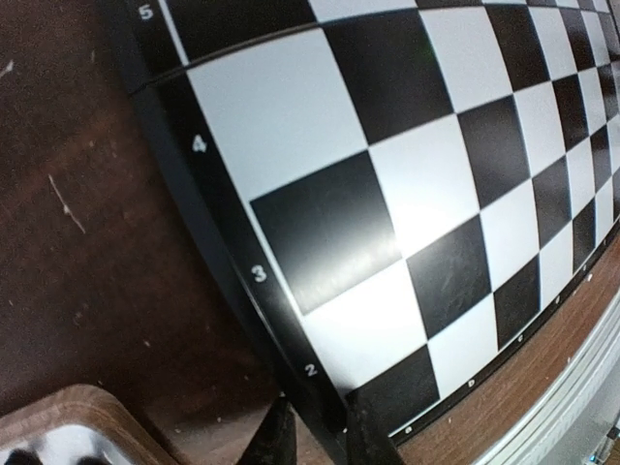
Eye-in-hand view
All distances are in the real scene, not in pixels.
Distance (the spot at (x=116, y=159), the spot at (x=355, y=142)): 6.3 centimetres
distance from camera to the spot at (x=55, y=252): 6.8 centimetres
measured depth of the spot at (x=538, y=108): 11.0 centimetres
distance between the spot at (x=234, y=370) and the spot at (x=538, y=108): 15.5 centimetres
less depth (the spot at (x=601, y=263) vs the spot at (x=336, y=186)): the spot at (x=336, y=186)
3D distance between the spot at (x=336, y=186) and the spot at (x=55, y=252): 7.9 centimetres
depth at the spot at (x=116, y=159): 7.0 centimetres
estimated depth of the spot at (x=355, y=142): 8.5 centimetres
